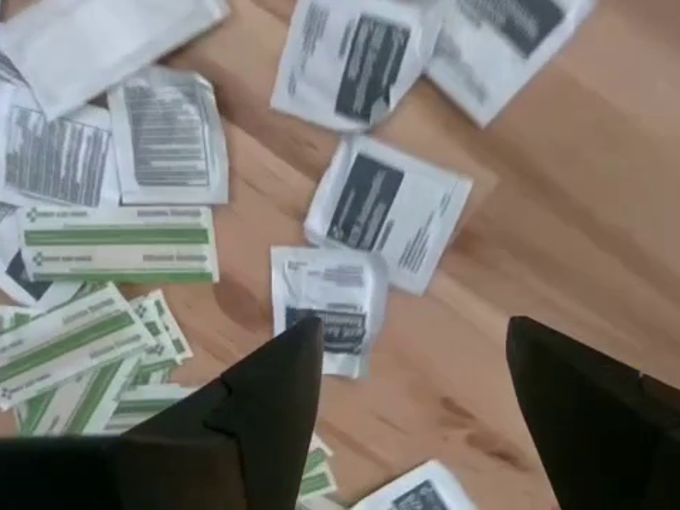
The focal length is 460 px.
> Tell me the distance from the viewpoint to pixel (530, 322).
Around 98 millimetres.
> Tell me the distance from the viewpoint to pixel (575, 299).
Around 176 millimetres.
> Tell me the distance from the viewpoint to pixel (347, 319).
Around 197 millimetres.
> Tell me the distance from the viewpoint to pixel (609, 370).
Around 72 millimetres.
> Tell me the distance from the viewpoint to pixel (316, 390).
Around 98 millimetres.
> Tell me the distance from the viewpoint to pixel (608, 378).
Around 69 millimetres.
